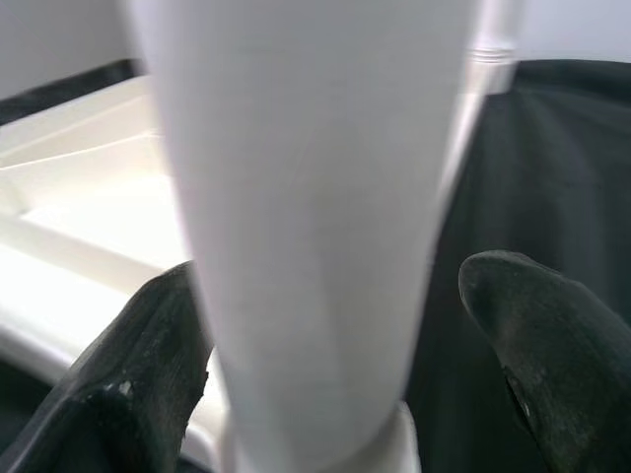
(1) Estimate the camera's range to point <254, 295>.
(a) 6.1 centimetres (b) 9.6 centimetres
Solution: (a)
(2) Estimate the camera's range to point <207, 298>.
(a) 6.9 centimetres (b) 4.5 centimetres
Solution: (a)
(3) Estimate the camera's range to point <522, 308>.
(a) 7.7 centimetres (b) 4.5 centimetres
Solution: (a)
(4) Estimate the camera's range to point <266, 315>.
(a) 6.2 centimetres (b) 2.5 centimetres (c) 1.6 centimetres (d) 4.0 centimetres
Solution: (a)
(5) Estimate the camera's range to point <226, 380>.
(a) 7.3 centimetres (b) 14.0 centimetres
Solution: (a)
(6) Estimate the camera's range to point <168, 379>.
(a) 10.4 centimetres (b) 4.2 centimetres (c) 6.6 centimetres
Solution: (c)
